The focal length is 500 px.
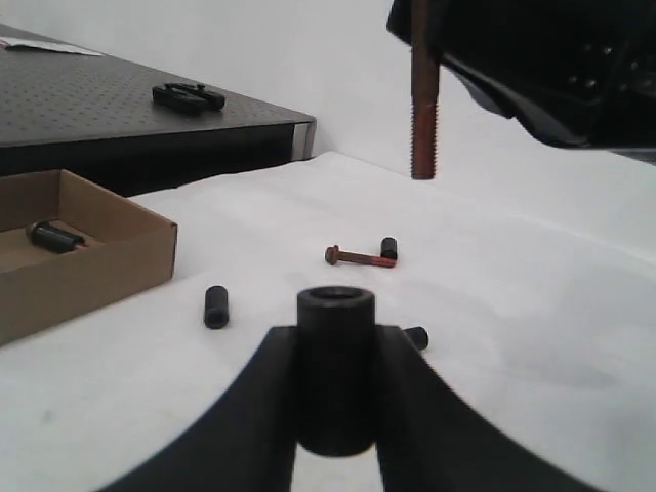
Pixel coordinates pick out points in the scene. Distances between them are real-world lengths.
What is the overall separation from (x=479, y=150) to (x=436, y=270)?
1.097 feet

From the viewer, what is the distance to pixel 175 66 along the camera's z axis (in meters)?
1.112

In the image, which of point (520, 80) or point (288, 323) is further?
point (288, 323)

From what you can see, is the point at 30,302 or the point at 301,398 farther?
the point at 30,302

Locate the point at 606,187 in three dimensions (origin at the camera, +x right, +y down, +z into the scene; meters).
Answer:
(0.390, -0.052, 0.718)

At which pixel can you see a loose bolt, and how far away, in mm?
(359, 256), 516 mm

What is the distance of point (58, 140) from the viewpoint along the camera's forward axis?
0.537m

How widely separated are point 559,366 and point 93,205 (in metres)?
0.418

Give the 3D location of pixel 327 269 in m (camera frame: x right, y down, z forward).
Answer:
(-0.001, 0.044, 0.496)

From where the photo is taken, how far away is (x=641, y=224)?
2.318ft

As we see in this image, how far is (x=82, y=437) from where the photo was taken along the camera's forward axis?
0.265 m

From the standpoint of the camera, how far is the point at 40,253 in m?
0.425

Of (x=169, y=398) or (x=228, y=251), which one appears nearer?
(x=169, y=398)

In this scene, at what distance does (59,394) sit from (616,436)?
1.148 feet

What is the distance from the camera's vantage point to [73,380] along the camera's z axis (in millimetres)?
301

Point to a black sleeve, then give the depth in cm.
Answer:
(333, 368), 10.5 cm

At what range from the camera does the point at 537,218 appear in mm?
777

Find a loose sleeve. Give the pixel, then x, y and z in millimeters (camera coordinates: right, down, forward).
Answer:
(388, 248), at (64, 26, 535)

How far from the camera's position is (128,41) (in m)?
1.170

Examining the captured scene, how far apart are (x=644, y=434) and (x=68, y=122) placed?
63.9 cm
